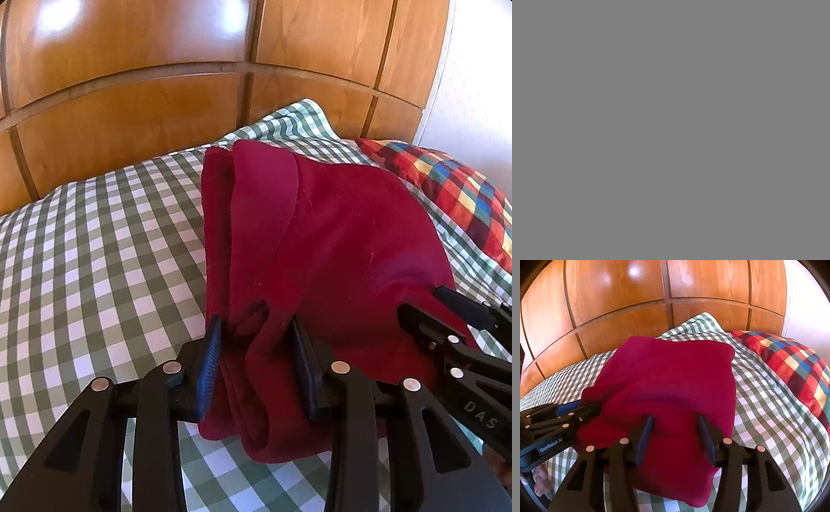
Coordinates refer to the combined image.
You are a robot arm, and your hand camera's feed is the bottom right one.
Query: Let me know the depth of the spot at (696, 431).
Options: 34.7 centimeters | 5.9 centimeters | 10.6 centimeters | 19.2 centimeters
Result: 10.6 centimeters
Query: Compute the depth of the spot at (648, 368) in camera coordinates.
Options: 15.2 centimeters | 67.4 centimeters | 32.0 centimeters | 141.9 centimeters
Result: 15.2 centimeters
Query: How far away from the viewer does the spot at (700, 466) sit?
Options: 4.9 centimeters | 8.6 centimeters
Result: 8.6 centimeters
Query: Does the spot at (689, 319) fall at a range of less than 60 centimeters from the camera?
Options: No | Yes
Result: Yes
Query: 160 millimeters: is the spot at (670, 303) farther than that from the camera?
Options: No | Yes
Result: Yes
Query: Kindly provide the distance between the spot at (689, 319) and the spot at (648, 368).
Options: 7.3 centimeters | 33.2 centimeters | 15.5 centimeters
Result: 33.2 centimeters
